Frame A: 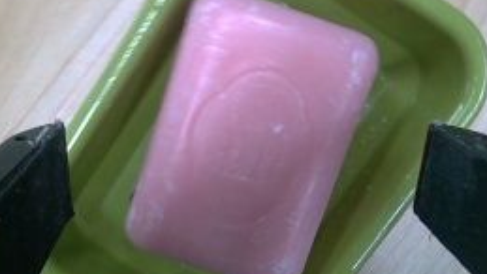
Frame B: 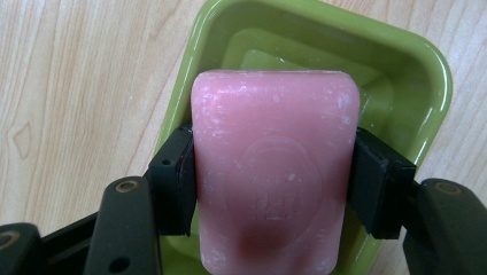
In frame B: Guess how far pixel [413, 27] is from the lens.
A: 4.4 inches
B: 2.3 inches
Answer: A
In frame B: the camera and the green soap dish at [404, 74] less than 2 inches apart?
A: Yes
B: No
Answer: B
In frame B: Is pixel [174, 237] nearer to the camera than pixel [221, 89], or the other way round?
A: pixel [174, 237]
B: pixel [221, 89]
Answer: B
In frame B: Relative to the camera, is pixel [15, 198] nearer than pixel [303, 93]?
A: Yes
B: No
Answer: B
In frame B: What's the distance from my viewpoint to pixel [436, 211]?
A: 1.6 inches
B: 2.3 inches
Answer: B
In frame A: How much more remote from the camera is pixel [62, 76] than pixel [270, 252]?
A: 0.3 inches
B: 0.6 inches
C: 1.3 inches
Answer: C
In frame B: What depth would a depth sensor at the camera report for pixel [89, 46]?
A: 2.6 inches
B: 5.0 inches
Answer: B
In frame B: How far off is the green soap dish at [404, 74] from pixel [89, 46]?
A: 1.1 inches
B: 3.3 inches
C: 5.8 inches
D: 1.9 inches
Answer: C
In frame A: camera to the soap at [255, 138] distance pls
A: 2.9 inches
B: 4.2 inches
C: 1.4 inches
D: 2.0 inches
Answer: B
